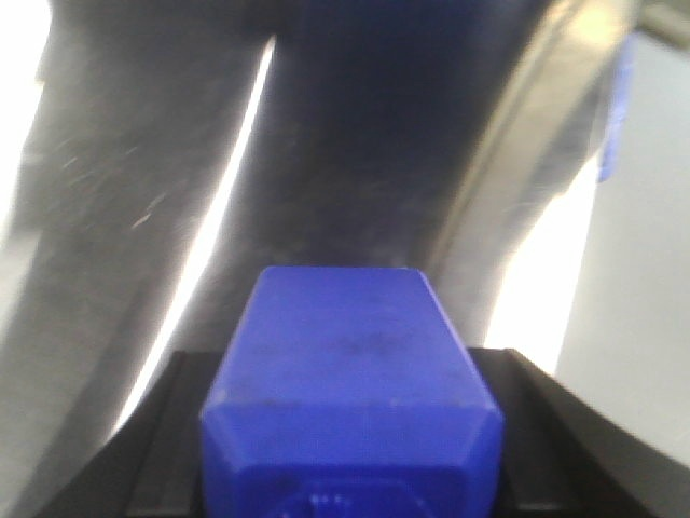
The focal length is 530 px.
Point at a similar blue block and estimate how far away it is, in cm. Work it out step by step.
Position in the image: (350, 407)
Edge pixels: (209, 392), (488, 392)
Span in the image = 488 - 209 = 279 px
True span ≈ 3.9 cm
Distance from the camera = focal length · true span / span in the image = 530 · 3.9 / 279 = 7.4 cm
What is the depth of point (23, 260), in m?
0.267
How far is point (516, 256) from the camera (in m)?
0.301
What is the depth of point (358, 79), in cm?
37.8
